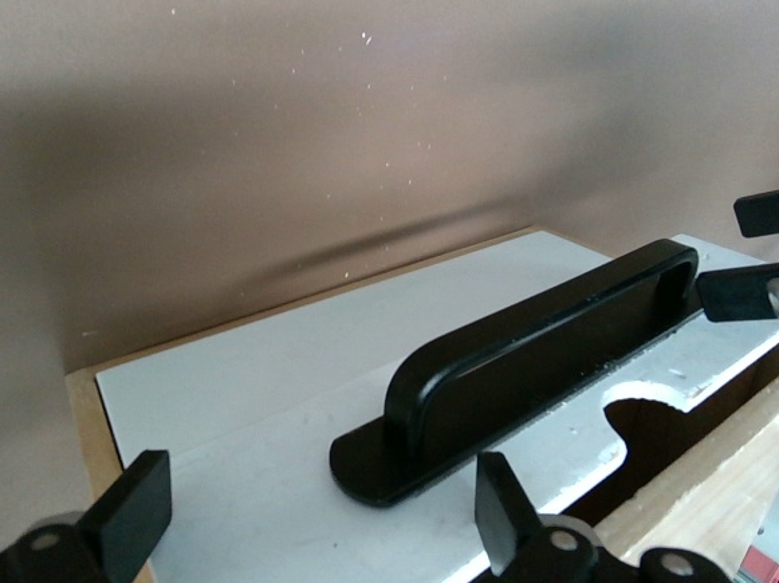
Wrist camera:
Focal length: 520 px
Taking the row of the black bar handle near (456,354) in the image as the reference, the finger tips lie below it.
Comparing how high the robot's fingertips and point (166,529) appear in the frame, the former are higher.
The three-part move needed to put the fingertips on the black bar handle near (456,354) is 4 centimetres right, 3 centimetres up and 2 centimetres forward.
